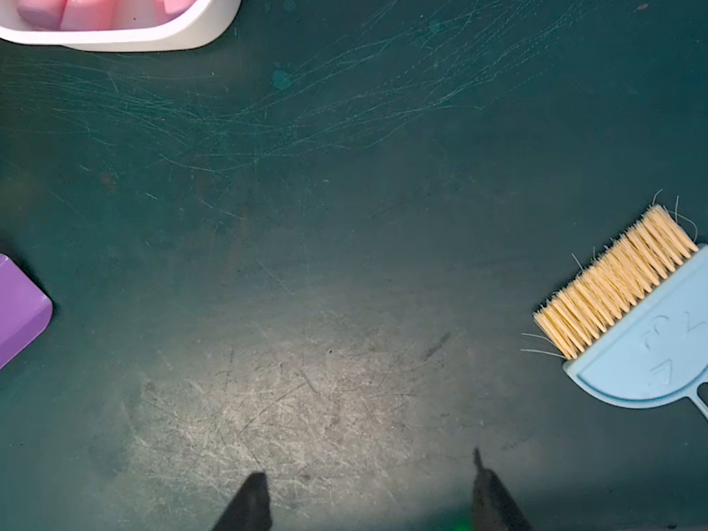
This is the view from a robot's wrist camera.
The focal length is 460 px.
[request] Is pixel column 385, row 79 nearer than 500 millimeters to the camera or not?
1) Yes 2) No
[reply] 1) Yes
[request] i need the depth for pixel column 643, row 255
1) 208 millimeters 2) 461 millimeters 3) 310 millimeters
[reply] 3) 310 millimeters
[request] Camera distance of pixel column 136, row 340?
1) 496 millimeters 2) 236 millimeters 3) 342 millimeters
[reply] 3) 342 millimeters
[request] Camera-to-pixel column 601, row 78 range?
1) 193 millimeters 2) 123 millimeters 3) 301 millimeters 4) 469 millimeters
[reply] 3) 301 millimeters
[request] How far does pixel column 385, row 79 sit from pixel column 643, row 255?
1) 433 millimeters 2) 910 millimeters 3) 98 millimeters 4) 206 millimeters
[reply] 4) 206 millimeters
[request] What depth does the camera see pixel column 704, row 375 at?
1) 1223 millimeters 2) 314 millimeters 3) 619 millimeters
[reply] 2) 314 millimeters
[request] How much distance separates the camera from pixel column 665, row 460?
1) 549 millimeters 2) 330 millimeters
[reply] 2) 330 millimeters
